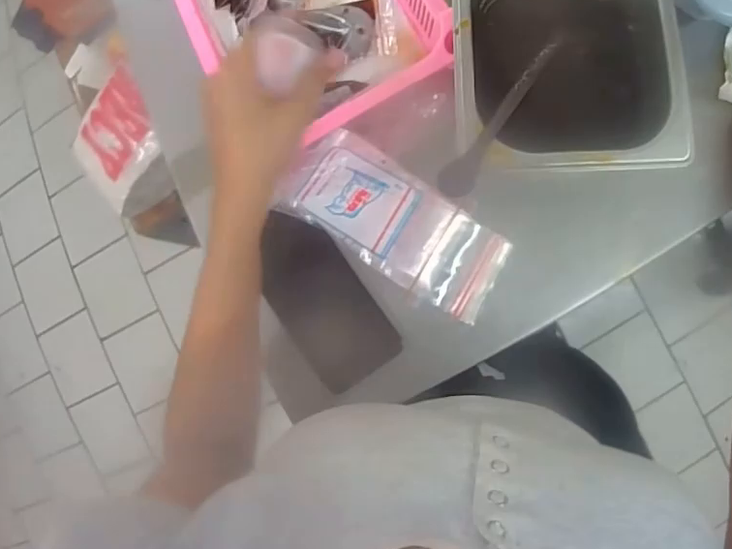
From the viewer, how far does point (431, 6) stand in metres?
0.448

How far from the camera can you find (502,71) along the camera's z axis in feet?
1.448

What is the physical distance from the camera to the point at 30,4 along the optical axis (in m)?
0.719

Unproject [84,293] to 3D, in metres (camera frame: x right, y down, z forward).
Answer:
(-0.689, 0.069, 1.342)

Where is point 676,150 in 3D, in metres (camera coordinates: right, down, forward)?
(0.205, -0.078, 0.351)

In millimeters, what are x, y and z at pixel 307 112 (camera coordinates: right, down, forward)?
(-38, -99, 361)

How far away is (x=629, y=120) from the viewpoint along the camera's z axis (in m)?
0.412

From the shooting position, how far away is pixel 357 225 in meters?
0.463

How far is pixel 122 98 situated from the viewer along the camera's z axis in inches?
29.19

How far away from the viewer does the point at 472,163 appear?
37.6cm

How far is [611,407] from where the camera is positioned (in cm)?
55.6

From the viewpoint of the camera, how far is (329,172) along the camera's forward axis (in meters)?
0.466
